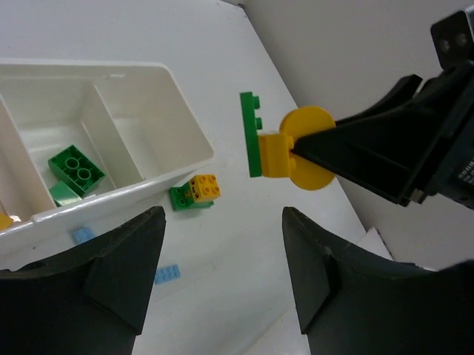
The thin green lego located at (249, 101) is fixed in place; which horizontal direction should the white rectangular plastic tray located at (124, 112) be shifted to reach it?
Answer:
Right
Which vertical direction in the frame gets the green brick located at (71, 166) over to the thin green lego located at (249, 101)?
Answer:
Up
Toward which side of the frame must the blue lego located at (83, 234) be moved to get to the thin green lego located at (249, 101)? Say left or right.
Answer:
Right
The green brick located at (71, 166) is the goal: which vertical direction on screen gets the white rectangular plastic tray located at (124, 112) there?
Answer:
Down
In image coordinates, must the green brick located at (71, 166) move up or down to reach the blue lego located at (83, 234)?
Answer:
Down
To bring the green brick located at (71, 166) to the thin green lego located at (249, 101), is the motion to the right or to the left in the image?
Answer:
Right
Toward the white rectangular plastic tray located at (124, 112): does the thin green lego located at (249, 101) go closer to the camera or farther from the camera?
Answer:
Farther
